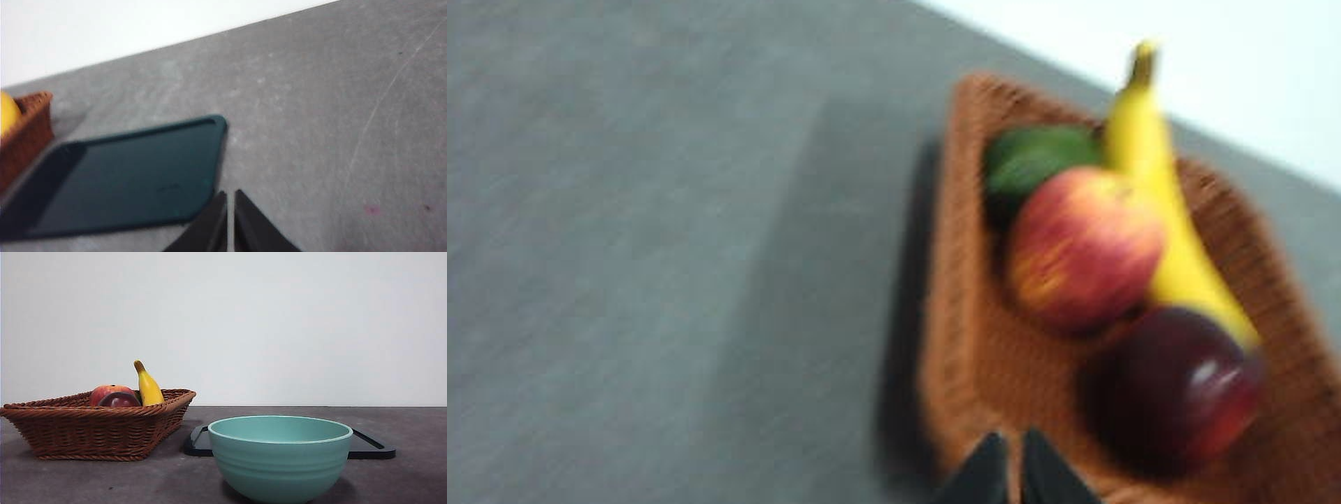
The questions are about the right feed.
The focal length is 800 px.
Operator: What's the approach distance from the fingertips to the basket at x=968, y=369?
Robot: 10.9 cm
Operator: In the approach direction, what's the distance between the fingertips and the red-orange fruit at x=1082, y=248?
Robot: 21.6 cm
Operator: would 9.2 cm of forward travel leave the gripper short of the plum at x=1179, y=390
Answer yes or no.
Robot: yes
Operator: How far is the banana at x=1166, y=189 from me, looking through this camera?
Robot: 42.4 cm
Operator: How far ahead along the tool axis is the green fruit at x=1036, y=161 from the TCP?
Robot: 28.7 cm
